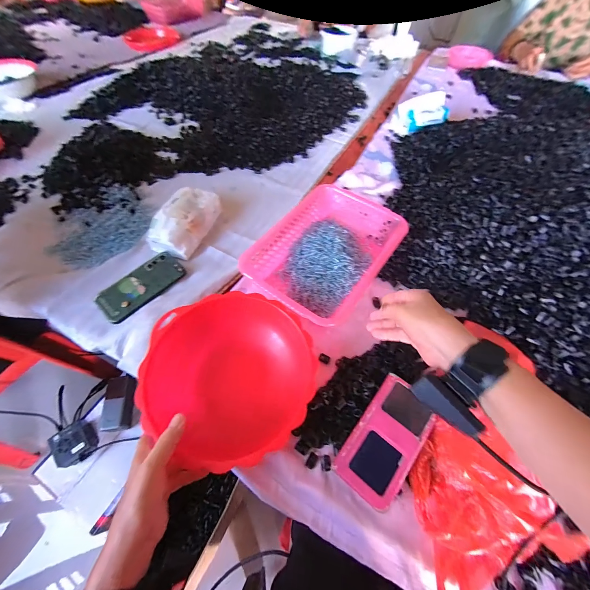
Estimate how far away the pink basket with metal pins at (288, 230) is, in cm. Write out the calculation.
Opposite edges: (359, 195), (283, 304)
Real size across the view ≈ 27.0 cm
Size in the image = √((359 − 283)² + (304 − 195)²) = 133 px
Focal length ≈ 270 px
Distance from the camera = focal length × real size ÷ size in the image = 270 × 27.0 ÷ 133 = 54.8 cm
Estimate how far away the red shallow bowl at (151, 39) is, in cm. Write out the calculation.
Opposite edges: (125, 43), (179, 33)
Real size across the view ≈ 26.1 cm
Size in the image = √((179 − 125)² + (43 − 33)²) = 55 px
Distance from the camera = focal length × real size ÷ size in the image = 270 × 26.1 ÷ 55 = 128.1 cm
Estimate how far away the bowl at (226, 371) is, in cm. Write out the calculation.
Opposite edges: (137, 382), (316, 382)
Real size across the view ≈ 27.9 cm
Size in the image = 316 − 137 = 179 px
Distance from the camera = focal length × real size ÷ size in the image = 270 × 27.9 ÷ 179 = 42.1 cm
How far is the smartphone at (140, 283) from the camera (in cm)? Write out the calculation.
Opposite edges: (102, 313), (180, 259)
Real size across the view ≈ 18.3 cm
Size in the image = √((180 − 102)² + (313 − 259)²) = 95 px
Distance from the camera = focal length × real size ÷ size in the image = 270 × 18.3 ÷ 95 = 52.0 cm
